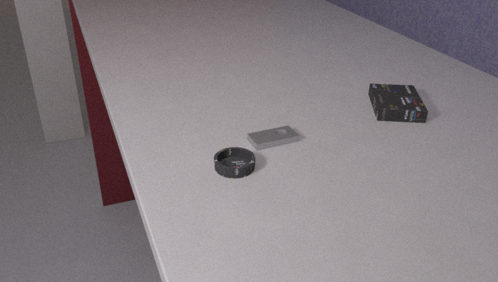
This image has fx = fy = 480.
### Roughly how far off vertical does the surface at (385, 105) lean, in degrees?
about 90 degrees

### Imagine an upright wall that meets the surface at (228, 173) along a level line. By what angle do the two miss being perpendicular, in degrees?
about 87 degrees

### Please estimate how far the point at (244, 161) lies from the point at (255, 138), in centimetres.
about 5.5 cm

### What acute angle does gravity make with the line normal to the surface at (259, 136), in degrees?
about 0 degrees

